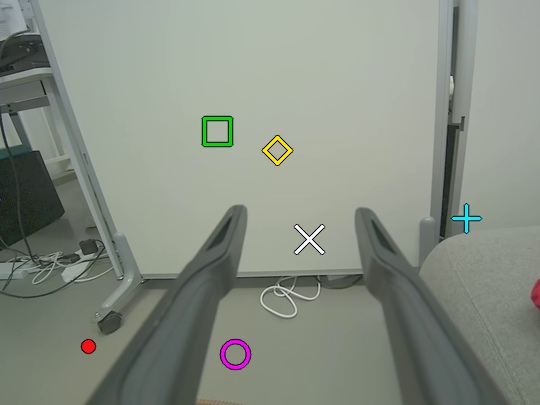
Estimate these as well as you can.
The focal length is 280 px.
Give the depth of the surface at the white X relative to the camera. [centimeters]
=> 80.3 cm or so.
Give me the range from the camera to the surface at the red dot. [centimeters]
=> Somewhere near 83.1 cm.
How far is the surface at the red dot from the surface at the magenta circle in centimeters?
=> ~45.0 cm
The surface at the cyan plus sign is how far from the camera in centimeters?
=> 67.3 cm.
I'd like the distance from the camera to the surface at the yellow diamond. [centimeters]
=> Depth: 72.0 cm.
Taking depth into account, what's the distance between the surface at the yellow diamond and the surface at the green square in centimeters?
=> Straight line: 16.3 cm.
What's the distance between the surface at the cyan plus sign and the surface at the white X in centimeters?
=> 43.2 cm or so.
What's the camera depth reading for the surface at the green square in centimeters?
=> I'd estimate 73.7 cm.
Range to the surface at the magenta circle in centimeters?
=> It's about 71.0 cm away.
